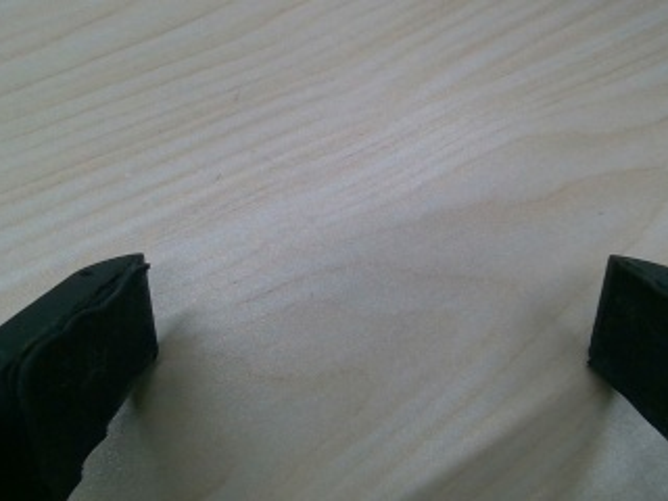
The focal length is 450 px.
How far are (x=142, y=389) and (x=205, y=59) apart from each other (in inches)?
3.73

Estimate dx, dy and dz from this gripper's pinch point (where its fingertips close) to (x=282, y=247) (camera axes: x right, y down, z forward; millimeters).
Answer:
(-22, -7, -6)

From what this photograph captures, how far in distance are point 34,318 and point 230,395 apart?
41 millimetres

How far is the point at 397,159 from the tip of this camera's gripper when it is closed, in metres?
0.031

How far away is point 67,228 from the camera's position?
10.8cm

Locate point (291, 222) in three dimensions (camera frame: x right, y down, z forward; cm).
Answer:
(-1.0, -0.7, 10.9)

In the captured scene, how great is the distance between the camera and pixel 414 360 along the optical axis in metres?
0.095

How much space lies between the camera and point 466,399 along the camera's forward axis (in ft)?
0.300

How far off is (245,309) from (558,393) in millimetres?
68

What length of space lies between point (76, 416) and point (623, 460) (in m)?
0.097

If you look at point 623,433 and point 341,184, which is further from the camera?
point 341,184

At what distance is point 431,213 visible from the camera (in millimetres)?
111

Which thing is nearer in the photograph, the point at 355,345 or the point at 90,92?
the point at 355,345

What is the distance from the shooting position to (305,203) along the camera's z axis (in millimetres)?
112

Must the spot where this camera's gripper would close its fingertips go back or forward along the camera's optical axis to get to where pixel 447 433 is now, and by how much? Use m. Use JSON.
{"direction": "back", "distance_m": 0.024}

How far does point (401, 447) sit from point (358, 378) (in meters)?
0.015

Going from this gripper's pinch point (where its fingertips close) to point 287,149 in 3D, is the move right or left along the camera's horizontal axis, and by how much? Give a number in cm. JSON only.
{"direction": "left", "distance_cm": 2.3}

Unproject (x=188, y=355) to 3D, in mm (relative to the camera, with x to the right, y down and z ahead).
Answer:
(-31, 22, 95)

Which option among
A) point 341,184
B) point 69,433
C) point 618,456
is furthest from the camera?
point 341,184

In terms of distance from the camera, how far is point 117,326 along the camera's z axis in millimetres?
73

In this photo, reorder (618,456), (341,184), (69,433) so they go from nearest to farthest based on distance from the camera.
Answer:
(69,433) → (618,456) → (341,184)

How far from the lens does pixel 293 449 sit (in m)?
0.087

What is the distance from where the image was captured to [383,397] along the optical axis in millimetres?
92

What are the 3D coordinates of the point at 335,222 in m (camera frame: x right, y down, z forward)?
(0.000, -0.007, 0.109)

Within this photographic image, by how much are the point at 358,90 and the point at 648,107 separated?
0.268 feet

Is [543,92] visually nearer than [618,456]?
No

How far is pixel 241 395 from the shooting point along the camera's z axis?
0.092m
